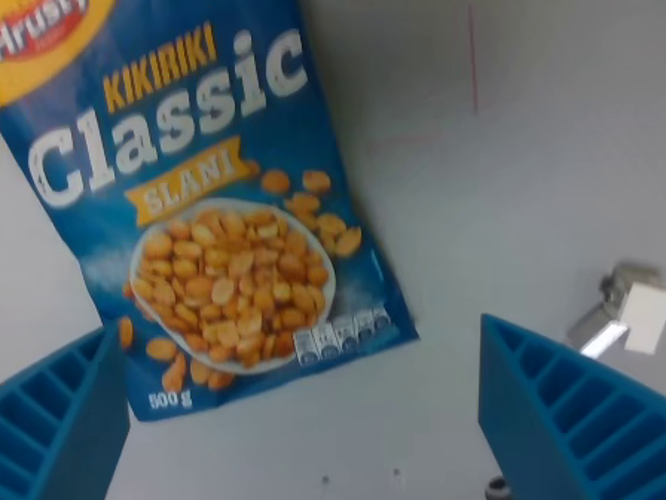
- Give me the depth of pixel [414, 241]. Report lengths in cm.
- Close to 41.2 cm.
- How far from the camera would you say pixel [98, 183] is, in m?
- Roughly 0.366 m.
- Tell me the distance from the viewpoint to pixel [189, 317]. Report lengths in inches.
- That's 15.5 in.
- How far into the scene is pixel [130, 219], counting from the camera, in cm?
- That's 37.2 cm.
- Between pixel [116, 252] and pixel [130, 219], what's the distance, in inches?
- Estimated: 0.7 in.
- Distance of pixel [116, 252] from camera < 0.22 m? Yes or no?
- No
